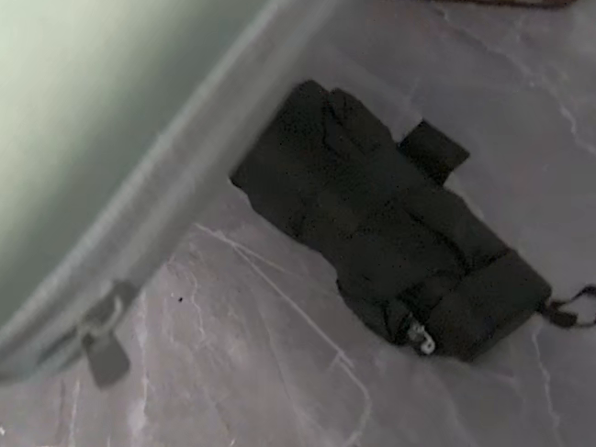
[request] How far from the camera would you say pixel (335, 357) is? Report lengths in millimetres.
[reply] 297 millimetres.
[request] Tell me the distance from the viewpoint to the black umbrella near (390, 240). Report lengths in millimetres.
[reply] 284 millimetres.
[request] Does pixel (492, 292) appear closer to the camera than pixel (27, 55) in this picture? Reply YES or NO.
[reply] NO.
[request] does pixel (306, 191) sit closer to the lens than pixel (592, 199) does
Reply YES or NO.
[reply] YES.
